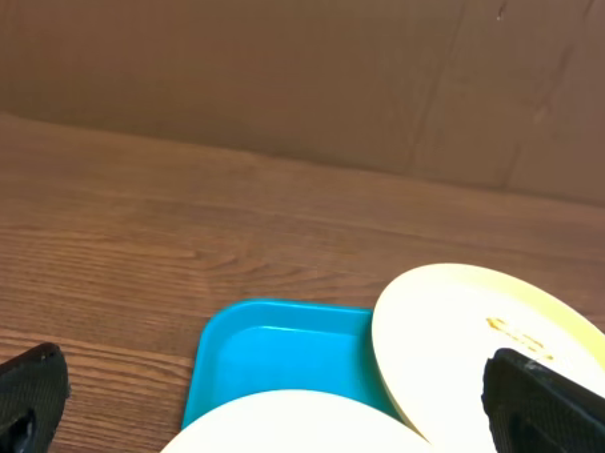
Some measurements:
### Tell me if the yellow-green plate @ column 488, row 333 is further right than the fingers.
Yep

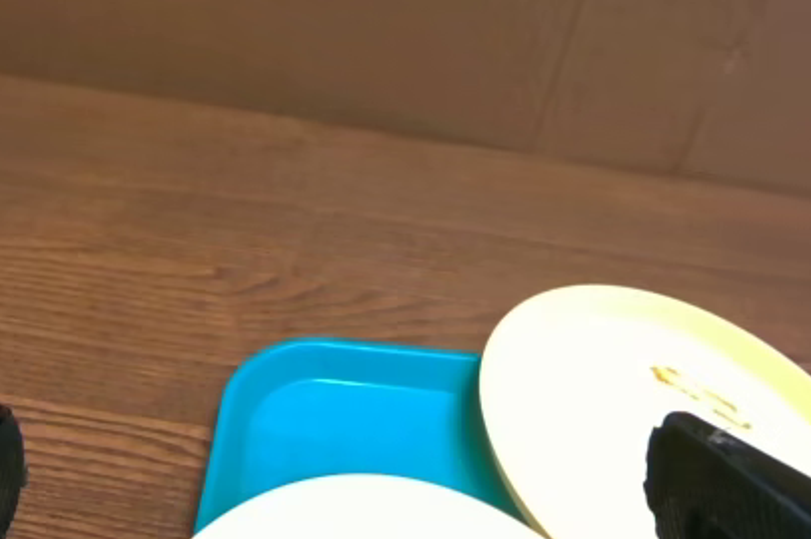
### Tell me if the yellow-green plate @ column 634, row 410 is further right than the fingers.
Yep

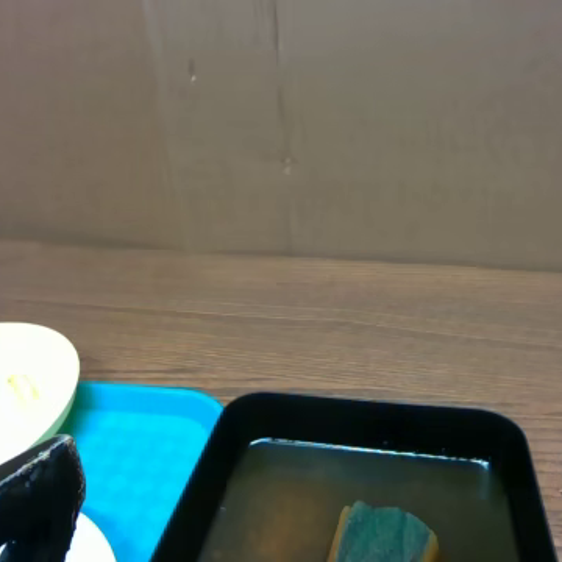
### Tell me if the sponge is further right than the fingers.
Yep

